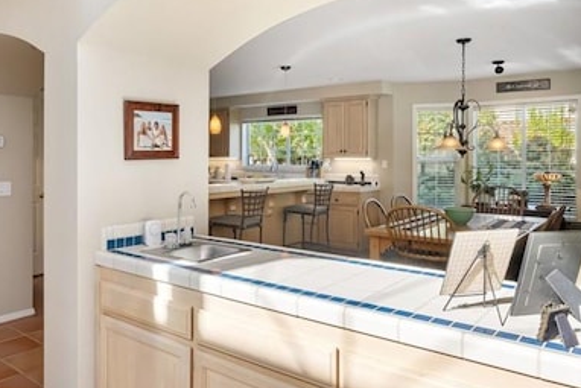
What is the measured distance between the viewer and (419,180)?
26.5ft

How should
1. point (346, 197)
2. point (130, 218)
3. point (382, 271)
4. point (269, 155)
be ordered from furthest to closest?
point (269, 155) > point (346, 197) > point (130, 218) > point (382, 271)

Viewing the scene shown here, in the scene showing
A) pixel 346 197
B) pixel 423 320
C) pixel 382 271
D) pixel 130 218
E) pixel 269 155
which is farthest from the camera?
pixel 269 155

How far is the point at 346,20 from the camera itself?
14.4 ft

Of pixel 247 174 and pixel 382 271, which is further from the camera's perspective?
pixel 247 174

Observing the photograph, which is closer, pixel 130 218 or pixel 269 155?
pixel 130 218

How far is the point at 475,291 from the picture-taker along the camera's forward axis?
5.33 feet

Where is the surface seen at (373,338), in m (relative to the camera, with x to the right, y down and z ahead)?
(0.24, 0.42, 1.54)

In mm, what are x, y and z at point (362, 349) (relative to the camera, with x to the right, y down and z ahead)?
(209, 461, 1561)

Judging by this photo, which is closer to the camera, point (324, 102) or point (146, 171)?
point (146, 171)

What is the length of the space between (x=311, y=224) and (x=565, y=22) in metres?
4.20

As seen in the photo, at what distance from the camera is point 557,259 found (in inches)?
58.5

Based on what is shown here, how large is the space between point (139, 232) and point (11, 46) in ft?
5.72

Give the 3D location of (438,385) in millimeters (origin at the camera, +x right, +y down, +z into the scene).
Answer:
(389, 510, 1428)

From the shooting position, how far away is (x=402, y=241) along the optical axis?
4.16 metres

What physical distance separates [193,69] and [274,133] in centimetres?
660

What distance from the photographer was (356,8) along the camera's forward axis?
404 centimetres

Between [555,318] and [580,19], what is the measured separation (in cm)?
402

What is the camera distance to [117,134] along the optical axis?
7.98 feet

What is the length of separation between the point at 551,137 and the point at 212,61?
5.87 m

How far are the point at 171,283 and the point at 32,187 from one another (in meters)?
2.99

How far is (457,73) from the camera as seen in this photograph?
7203 mm

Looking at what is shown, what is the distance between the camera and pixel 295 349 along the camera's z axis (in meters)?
1.69
